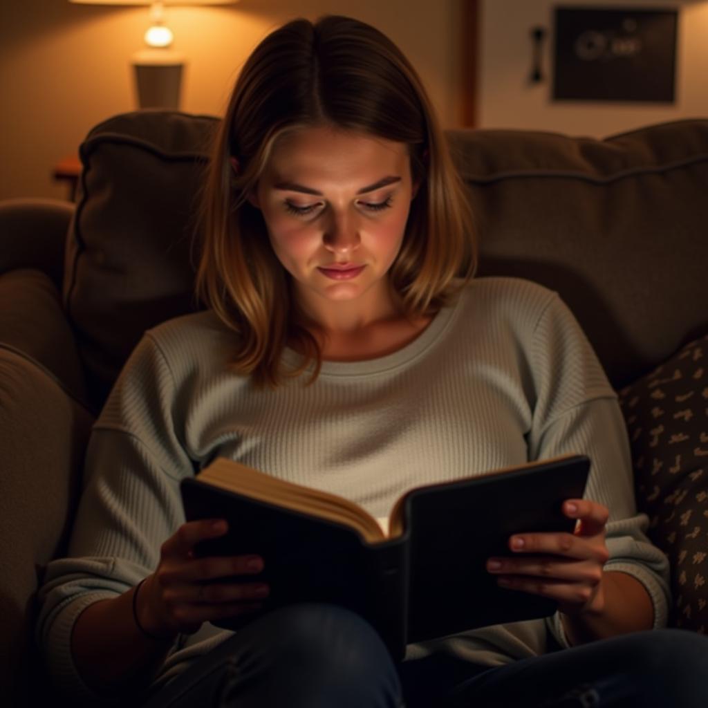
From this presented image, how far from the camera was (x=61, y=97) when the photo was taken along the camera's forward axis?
313 centimetres

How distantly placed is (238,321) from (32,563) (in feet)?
1.35

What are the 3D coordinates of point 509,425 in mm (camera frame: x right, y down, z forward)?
(186, 85, 1326)

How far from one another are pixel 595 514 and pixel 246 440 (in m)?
0.45

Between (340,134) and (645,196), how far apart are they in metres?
0.54

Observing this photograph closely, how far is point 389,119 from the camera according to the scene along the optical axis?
1.29 meters

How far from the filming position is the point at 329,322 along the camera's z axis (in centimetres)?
144

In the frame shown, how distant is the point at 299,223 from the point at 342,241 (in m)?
0.06

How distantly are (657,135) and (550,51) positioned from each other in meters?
1.46

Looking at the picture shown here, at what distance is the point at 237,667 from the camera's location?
95 centimetres

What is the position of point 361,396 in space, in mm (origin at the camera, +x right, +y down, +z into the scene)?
(9, 51, 1337)

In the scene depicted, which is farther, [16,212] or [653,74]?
[653,74]

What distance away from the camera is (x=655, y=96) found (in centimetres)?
305

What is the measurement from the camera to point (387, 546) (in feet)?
2.92

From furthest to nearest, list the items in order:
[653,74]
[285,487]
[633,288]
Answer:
[653,74], [633,288], [285,487]

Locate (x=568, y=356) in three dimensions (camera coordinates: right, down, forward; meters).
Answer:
(0.26, 0.00, 1.35)

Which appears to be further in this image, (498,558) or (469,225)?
(469,225)

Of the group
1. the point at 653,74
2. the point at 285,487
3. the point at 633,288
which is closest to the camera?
the point at 285,487

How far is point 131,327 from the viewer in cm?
156

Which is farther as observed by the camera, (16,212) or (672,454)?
(16,212)

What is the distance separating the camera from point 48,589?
1188mm

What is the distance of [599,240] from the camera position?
1.54 meters

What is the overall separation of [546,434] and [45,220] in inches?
35.9
